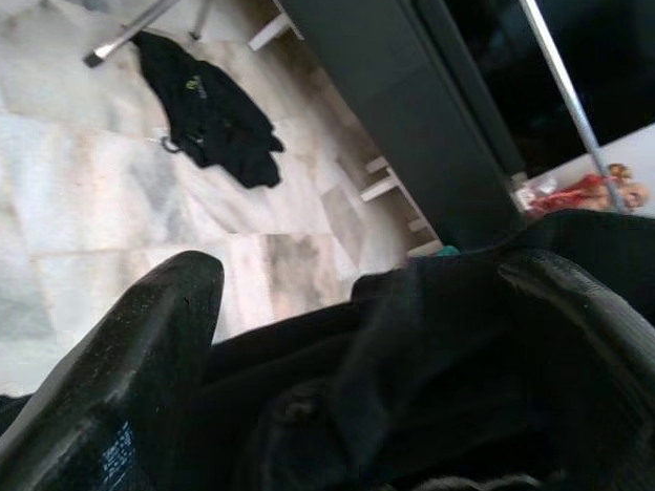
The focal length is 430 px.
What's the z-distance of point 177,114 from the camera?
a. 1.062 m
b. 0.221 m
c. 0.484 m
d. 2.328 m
a.

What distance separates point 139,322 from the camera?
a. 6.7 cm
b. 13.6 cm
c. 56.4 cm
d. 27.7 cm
a.

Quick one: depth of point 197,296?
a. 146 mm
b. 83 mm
b.

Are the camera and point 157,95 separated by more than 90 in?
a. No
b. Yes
a.

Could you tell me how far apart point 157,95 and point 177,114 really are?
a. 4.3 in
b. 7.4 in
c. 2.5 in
c.

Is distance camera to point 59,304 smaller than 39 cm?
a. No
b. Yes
a.

